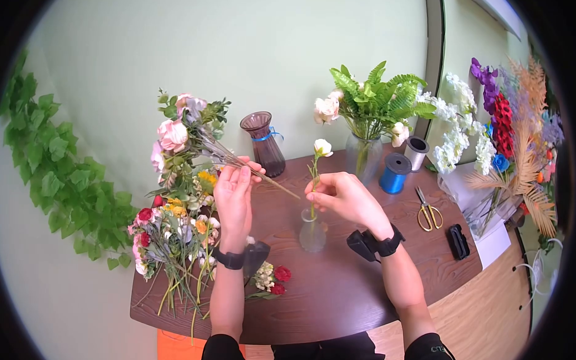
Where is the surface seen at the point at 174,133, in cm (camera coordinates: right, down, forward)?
(-15.3, -6.5, 21.9)

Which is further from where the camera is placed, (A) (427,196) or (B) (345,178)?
(A) (427,196)

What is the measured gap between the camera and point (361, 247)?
29.7cm

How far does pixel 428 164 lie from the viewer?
0.574 metres

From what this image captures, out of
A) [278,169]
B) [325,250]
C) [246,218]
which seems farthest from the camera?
[278,169]

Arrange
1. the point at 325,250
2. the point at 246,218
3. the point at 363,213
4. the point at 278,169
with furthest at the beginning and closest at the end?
1. the point at 278,169
2. the point at 325,250
3. the point at 246,218
4. the point at 363,213

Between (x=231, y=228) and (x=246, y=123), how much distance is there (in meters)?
0.369

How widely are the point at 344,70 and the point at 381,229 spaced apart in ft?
1.079

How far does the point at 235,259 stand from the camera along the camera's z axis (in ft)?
1.030

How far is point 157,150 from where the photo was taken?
0.805 feet

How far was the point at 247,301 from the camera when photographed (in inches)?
15.39

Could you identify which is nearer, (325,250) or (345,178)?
(345,178)

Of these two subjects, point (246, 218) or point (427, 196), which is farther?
point (427, 196)

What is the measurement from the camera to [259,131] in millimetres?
540

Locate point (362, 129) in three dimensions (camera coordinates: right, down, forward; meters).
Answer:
(0.190, -0.128, 0.444)

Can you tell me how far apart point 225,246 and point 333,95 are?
0.362 m

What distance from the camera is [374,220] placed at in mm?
266

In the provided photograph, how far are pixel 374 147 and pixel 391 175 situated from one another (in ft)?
0.422

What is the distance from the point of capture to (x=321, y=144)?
0.329 m

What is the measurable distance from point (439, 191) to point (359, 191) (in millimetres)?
459

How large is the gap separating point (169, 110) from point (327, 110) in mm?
283

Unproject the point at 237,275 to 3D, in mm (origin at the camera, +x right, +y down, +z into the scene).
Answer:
(-97, 184, 323)

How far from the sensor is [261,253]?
0.332 metres
